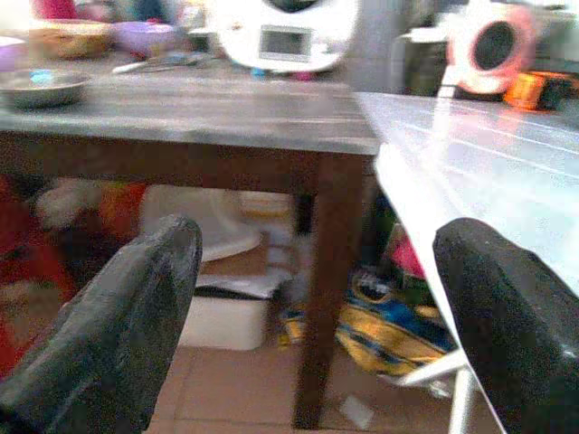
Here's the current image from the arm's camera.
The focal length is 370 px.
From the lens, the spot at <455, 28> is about 0.752 m away.
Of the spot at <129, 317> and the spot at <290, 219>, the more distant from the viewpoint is the spot at <290, 219>.
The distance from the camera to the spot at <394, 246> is 0.983 m.
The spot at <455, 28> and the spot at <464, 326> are 0.845 m apart.
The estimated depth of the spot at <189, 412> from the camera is 0.866 m.
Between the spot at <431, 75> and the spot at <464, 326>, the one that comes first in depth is the spot at <464, 326>.
